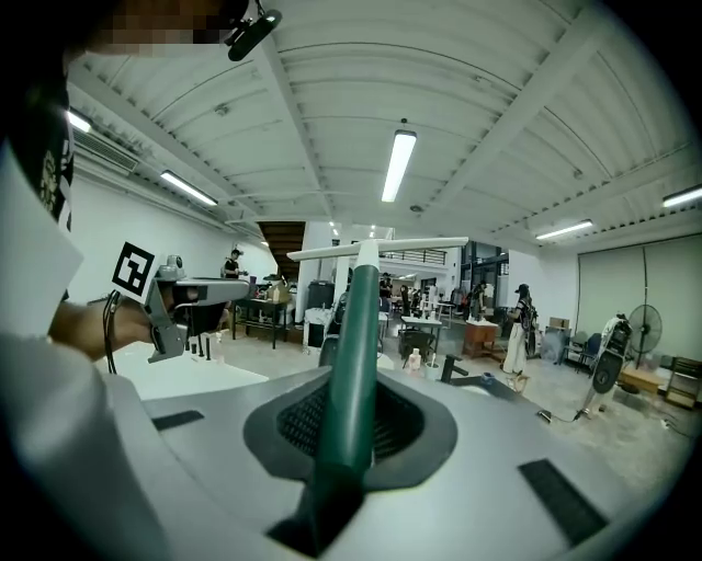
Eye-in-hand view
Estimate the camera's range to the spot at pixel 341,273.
3.31 metres

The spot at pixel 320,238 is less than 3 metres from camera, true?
no

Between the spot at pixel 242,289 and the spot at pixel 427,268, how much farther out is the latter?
5.13 metres

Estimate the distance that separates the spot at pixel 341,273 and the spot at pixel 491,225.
3.47 metres

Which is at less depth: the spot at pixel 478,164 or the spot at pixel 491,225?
the spot at pixel 478,164

